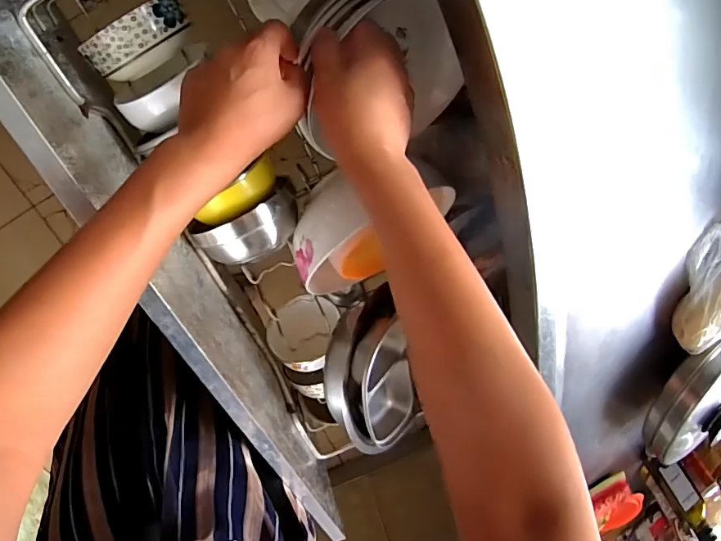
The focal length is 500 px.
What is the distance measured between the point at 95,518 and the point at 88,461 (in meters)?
0.070

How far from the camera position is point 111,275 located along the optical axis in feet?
0.809

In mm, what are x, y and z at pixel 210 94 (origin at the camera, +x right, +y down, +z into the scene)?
(-93, -117, 306)

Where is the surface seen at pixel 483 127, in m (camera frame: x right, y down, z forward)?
(0.093, -0.100, 0.343)

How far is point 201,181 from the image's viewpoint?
283mm

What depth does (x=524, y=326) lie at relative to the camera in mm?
448

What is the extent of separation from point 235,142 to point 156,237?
7.9 centimetres

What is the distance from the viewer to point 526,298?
42.5 cm

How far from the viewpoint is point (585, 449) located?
60.8 cm

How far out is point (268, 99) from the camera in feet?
1.027

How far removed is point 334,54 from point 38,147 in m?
0.214

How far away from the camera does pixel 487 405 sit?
25.2cm

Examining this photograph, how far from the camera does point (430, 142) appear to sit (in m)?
0.545

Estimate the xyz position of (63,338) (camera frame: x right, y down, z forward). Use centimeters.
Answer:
(-15.0, 3.5, 22.3)

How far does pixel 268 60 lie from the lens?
12.44 inches
